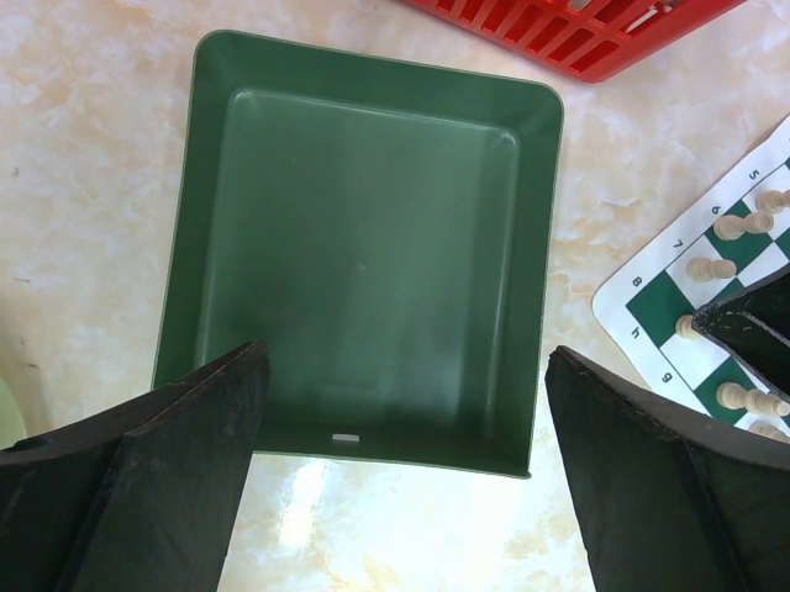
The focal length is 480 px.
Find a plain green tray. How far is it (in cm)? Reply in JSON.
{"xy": [363, 225], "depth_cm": 29.0}
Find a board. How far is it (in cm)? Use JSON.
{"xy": [640, 302], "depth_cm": 30.9}
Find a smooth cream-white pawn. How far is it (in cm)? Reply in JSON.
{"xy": [772, 202], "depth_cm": 31.1}
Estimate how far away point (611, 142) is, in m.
0.310
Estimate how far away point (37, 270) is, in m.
0.269
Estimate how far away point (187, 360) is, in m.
0.261
